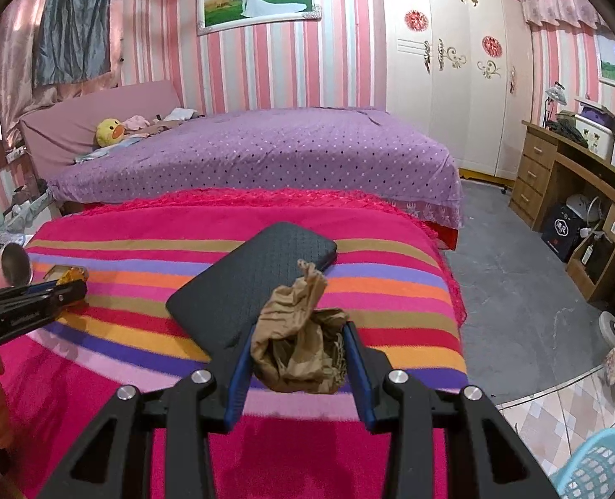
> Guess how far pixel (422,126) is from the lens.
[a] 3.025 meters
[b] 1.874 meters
b
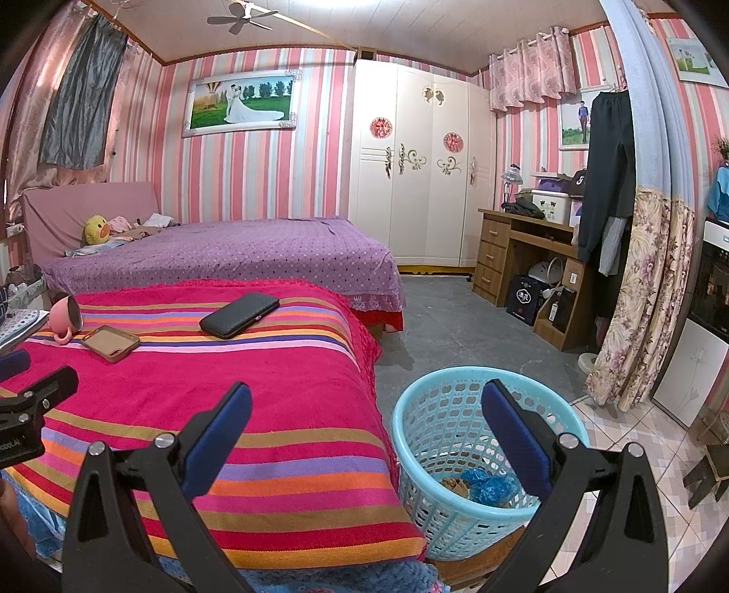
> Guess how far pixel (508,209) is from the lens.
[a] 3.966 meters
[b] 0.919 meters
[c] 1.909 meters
c
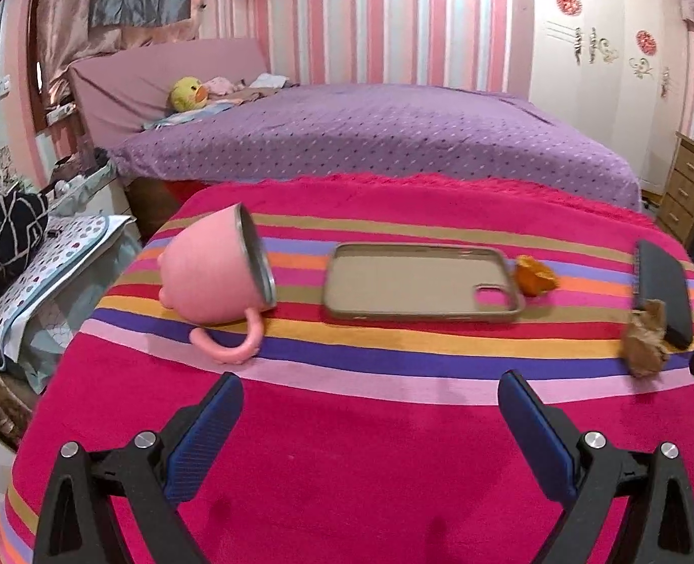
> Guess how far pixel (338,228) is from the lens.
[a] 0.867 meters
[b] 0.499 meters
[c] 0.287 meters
c
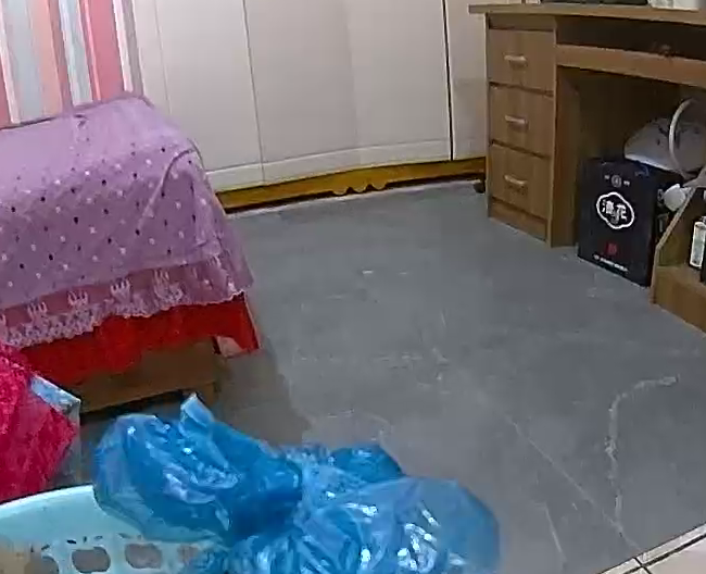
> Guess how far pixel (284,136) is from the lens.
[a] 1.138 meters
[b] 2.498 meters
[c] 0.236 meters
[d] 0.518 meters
b
